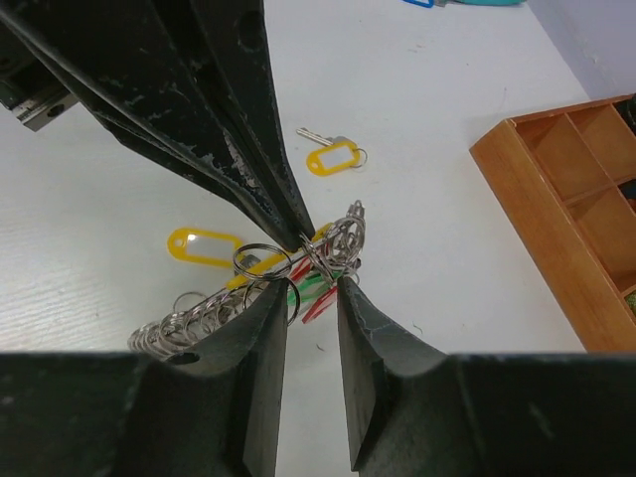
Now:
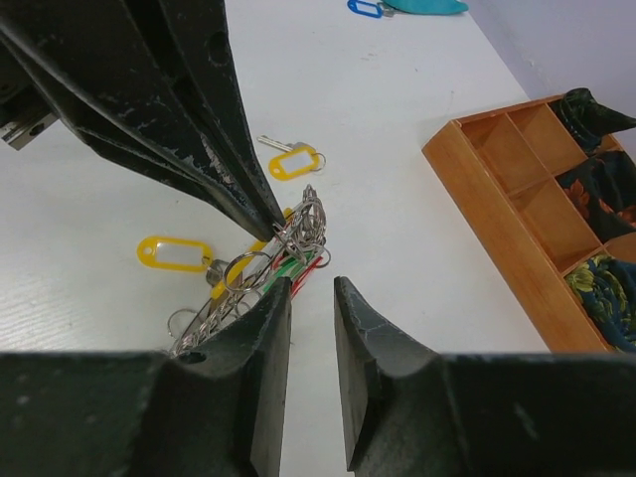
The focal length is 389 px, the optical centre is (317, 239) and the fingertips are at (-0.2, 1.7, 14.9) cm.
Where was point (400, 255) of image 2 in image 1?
[441, 263]
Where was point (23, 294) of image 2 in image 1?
[52, 281]
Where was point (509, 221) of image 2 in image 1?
[563, 231]
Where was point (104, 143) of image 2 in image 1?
[124, 131]
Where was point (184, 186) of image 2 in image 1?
[207, 184]
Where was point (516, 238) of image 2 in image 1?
[570, 251]
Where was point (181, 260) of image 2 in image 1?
[212, 254]
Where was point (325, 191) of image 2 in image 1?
[364, 189]
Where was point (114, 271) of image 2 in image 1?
[143, 262]
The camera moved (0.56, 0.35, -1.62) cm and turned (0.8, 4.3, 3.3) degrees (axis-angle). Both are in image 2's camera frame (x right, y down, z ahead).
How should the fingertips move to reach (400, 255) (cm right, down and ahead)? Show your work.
Match in image 1: (441, 263)
Lens distortion: small
Without the rotation = (441, 263) rotated by (-0.8, -4.3, -3.3) degrees = (411, 262)
Shift in x = 411 - 400 = 11 px
Pixels from centre = 411 - 317 = 94 px
Depth = (focal length * move right - pixels from centre * move ahead) / shift = (389 * 0.56 - 94 * (-1.62)) / 11 = (217.84 - (-152.28)) / 11 = 370.12 / 11 = 33.6 cm
Right of the camera = (x - centre x) * depth / focal length = (400 - 317) * 33.6 / 389 = 7.2 cm
Down from the camera = (y - centre y) * depth / focal length = (255 - 239) * 33.6 / 389 = 1.4 cm
Offset = (right, down, depth) - fingertips = (7.2, 1.4, 33.6) - (-0.2, 1.7, 14.9) = (7.4, -0.3, 18.7) cm
Between the fingers? no
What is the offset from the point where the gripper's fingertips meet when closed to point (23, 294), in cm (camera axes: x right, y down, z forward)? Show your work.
Match in image 1: (52, 281)
Lens distortion: small
Without the rotation = (52, 281) rotated by (-0.8, -4.3, -3.3) degrees = (10, 306)
Shift in x = 10 - 23 = -13 px
Pixels from centre = 10 - 317 = -307 px
Depth = (focal length * move right - pixels from centre * move ahead) / shift = (389 * 0.56 - (-307) * (-1.62)) / (-13) = (217.84 - 497.34) / (-13) = -279.5 / (-13) = 21.5 cm
Right of the camera: about -16.5 cm
Down from the camera: about 3.1 cm
Offset = (right, down, depth) - fingertips = (-16.5, 3.1, 21.5) - (-0.2, 1.7, 14.9) = (-16.3, 1.4, 6.6) cm
Between the fingers? no
